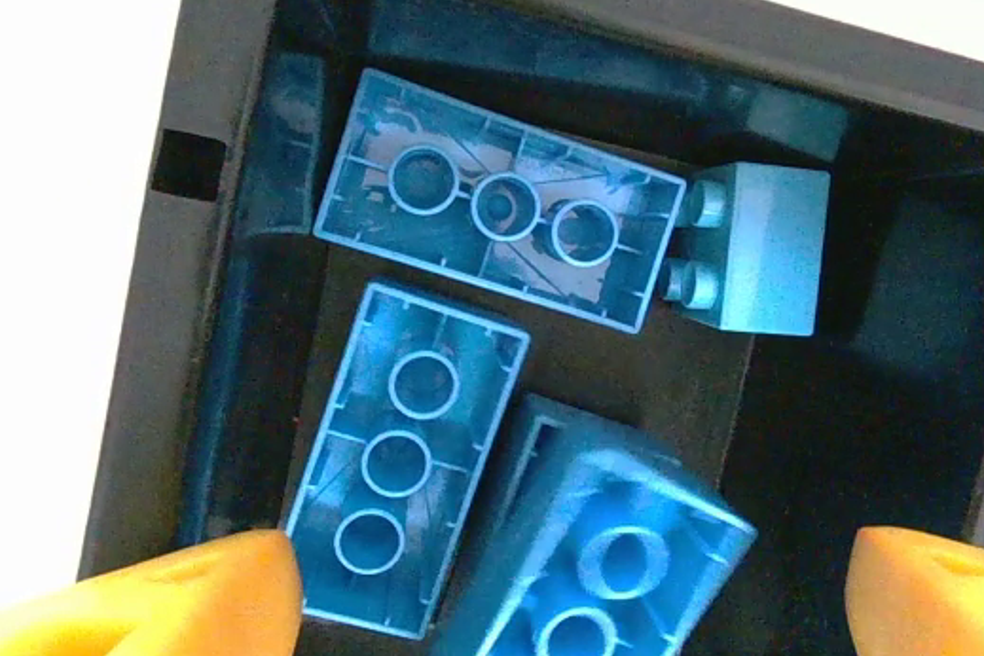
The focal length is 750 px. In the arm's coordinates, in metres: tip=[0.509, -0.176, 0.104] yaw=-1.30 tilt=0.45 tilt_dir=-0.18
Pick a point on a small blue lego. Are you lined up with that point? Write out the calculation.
Small blue lego: at (742, 270)
Spot straight below the gripper: (527, 485)
Gap right in the image ~ 0.041 m
Gap up in the image ~ 0.036 m
Image right, in the arm's axes = (cos(yaw), sin(yaw)) = (cos(-1.30), sin(-1.30)) = (0.267, -0.964)
Image up, in the arm's axes = (-sin(yaw), cos(yaw)) = (0.964, 0.267)
Move = gap right * image right + gap up * image up = 0.041 * (0.267, -0.964) + 0.036 * (0.964, 0.267) = (0.046, -0.030) m
Goal = tip + move = (0.509, -0.176) + (0.046, -0.030) = (0.555, -0.206) m
Distance to move = sqrt(0.046**2 + (-0.030)**2) = 0.055 m
Lined up (within 0.02 m)? 0.055 >= 0.02, so no
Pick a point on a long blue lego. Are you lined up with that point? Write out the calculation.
Long blue lego: at (431, 364)
Spot straight below the gripper: (527, 485)
Gap right in the image ~ -0.016 m
Gap up in the image ~ 0.018 m
Image right, in the arm's axes = (cos(yaw), sin(yaw)) = (cos(-1.30), sin(-1.30)) = (0.267, -0.964)
Image up, in the arm's axes = (-sin(yaw), cos(yaw)) = (0.964, 0.267)
Move = gap right * image right + gap up * image up = -0.016 * (0.267, -0.964) + 0.018 * (0.964, 0.267) = (0.013, 0.020) m
Goal = tip + move = (0.509, -0.176) + (0.013, 0.020) = (0.522, -0.156) m
Distance to move = sqrt(0.013**2 + 0.020**2) = 0.024 m
Lined up (within 0.02 m)? 0.024 >= 0.02, so no
